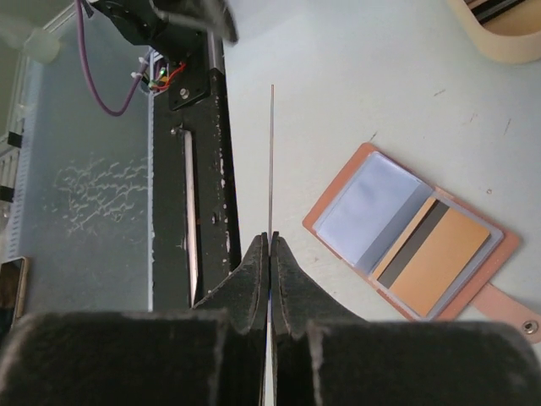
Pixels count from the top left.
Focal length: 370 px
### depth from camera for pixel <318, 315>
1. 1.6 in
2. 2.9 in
2.

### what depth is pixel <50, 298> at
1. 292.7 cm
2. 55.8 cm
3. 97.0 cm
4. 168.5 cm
2.

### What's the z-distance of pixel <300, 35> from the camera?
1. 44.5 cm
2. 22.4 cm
1.

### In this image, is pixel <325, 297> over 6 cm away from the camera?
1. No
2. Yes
2.

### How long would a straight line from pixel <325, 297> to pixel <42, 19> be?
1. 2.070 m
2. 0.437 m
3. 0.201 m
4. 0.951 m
4.

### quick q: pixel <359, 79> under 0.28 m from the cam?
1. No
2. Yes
1.

